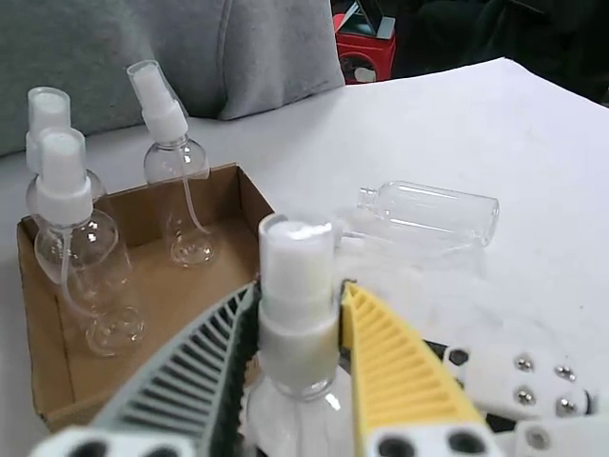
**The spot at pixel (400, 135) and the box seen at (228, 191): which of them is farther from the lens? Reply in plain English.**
I think the spot at pixel (400, 135).

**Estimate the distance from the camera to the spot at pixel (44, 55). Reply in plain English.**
Maybe 0.39 m.

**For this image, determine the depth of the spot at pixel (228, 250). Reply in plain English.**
0.39 m or so.

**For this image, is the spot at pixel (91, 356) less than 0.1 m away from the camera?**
no

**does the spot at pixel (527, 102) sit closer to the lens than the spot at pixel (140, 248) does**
no

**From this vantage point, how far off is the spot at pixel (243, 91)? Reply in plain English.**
Around 0.51 m.

